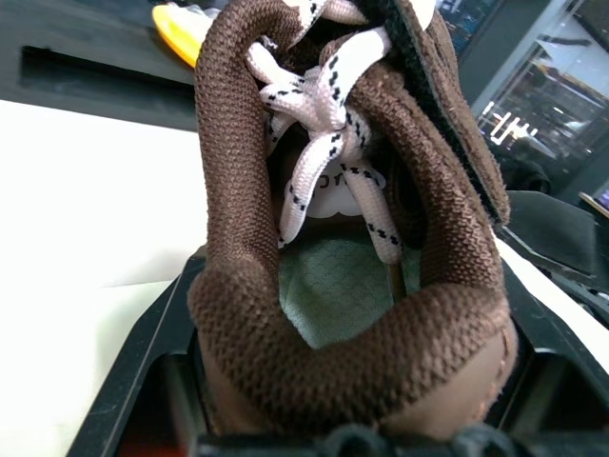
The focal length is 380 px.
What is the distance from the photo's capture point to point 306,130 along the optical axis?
0.216 feet

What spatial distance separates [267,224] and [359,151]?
0.020 metres

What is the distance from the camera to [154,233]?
0.298 meters

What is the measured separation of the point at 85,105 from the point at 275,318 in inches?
15.74

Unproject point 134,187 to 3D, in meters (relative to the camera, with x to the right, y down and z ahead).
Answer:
(-0.152, -0.039, 0.332)

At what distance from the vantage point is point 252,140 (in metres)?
0.063

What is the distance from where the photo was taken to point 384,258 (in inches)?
2.82

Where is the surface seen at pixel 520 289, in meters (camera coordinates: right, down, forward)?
(0.042, 0.011, 0.072)

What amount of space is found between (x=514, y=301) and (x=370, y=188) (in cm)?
3.4

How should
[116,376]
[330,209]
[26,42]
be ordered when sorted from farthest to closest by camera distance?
[26,42] → [330,209] → [116,376]

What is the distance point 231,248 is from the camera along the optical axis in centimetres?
5.9

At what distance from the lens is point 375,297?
0.085 m

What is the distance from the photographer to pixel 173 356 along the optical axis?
61mm

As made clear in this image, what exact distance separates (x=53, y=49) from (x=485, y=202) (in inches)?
14.95

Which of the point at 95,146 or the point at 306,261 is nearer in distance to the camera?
the point at 306,261

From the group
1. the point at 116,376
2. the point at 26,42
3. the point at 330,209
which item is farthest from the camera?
the point at 26,42

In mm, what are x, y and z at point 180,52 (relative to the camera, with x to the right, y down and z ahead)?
(-135, -193, 401)

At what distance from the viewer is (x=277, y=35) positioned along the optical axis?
0.066 metres

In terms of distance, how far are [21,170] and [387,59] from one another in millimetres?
322

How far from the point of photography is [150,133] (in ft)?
1.343

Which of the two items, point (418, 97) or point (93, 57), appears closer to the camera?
point (418, 97)

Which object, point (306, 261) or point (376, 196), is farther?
point (306, 261)
